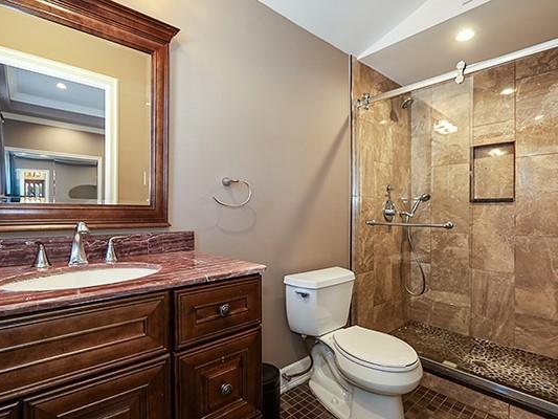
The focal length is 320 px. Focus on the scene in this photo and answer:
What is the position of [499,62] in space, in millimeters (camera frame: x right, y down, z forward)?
(1248, -831, 1797)

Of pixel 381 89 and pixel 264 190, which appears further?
pixel 381 89

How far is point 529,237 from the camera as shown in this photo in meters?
2.38

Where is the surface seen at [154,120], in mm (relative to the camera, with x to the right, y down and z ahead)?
(-576, -409, 1462)

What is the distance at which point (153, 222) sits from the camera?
146cm

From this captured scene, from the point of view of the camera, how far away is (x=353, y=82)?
249 cm

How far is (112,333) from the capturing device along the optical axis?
837 mm

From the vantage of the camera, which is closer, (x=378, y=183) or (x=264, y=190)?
(x=264, y=190)

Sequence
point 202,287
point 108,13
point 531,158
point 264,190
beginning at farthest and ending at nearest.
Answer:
point 531,158, point 264,190, point 108,13, point 202,287

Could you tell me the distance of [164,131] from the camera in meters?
1.49

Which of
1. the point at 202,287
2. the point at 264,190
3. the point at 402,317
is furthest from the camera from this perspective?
the point at 402,317

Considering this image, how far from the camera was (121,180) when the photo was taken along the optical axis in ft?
4.64

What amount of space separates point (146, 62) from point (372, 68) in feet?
6.20

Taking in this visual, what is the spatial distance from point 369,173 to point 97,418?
230 centimetres

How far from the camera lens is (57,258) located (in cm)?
120

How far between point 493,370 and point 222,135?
2244 millimetres

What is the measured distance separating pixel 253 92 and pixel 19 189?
1.23 m

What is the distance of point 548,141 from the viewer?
2297 millimetres

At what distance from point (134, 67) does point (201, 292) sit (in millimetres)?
1084

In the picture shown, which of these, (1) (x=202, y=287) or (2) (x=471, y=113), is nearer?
(1) (x=202, y=287)

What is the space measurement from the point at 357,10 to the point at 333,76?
1.41 ft

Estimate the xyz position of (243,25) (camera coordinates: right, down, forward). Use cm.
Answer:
(-20, -105, 181)

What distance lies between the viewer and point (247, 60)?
1825 mm
